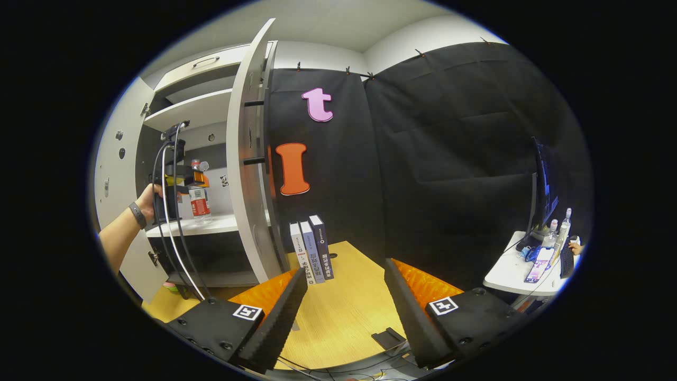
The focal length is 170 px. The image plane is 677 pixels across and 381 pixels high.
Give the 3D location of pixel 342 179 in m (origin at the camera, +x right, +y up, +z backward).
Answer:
(0.025, 0.097, -0.959)

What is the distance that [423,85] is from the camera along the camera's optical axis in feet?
2.26

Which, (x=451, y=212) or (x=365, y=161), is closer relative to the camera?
(x=451, y=212)

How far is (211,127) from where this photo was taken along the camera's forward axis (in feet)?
1.77

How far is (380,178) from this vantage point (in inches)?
41.60

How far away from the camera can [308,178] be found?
88.0cm

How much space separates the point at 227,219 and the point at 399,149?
961 millimetres

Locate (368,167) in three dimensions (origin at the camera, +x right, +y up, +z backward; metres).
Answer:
(0.187, 0.190, -1.014)

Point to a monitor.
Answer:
(542, 184)

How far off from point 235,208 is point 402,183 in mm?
937

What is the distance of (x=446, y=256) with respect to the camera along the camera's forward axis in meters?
0.77

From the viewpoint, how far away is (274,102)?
30.17 inches

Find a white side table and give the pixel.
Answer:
(524,270)

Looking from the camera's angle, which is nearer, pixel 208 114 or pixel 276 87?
pixel 208 114

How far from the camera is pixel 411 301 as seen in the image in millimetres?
75

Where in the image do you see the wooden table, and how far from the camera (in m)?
(338, 312), 0.373 m

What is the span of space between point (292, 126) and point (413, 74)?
83.0 centimetres

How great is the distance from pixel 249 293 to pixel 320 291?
1.616 feet

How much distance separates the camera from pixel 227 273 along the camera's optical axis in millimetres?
440

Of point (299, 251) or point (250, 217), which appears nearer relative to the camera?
point (250, 217)
